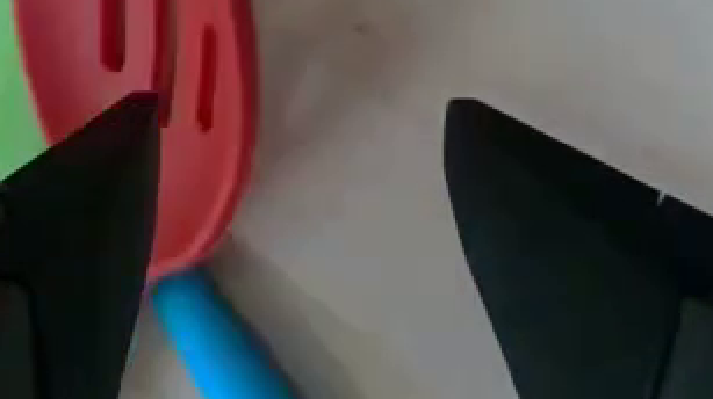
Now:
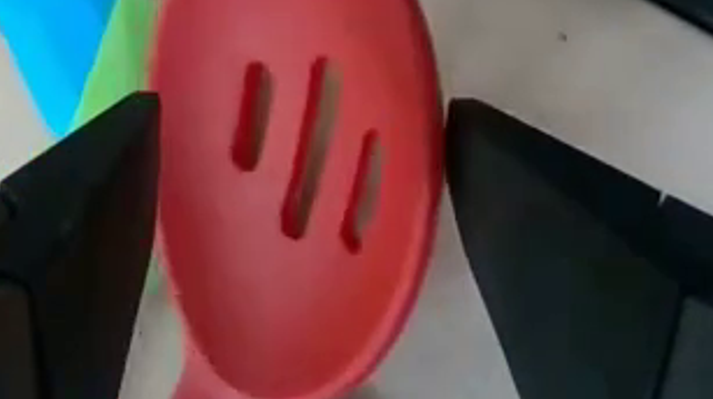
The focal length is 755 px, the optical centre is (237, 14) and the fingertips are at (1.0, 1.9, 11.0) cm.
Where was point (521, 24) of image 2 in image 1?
out of view
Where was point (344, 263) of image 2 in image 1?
[201, 140]
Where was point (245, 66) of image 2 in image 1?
out of view
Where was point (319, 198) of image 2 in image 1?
[176, 87]
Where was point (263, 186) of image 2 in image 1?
[131, 82]
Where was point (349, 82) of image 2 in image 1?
out of view
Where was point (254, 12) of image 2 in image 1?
out of view
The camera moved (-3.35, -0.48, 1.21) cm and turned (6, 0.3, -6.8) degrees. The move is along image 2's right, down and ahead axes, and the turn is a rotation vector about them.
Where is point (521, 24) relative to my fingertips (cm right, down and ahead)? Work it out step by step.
Same point in image 1: out of view, so can't triangulate
Estimated depth ≈ 16.2 cm
Right of the camera = (x - centre x) * depth / focal length = (521 - 237) * 16.2 / 755 = 6.1 cm
Down from the camera = (y - centre y) * depth / focal length = (24 - 14) * 16.2 / 755 = 0.2 cm
From the fingertips = (right, down, depth) - fingertips = (6.1, 0.2, 16.2) - (1.0, 1.9, 11.0) = (5.1, -1.7, 5.2) cm
Between the fingers? no
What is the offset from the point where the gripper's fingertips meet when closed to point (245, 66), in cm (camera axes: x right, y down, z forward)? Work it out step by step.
Same point in image 1: out of view, so can't triangulate
Estimated depth ≈ 13.8 cm
Right of the camera = (x - centre x) * depth / focal length = (245 - 237) * 13.8 / 755 = 0.1 cm
Down from the camera = (y - centre y) * depth / focal length = (66 - 14) * 13.8 / 755 = 1.0 cm
From the fingertips = (right, down, depth) - fingertips = (0.1, 1.0, 13.8) - (1.0, 1.9, 11.0) = (-0.9, -0.9, 2.8) cm
Between the fingers? no
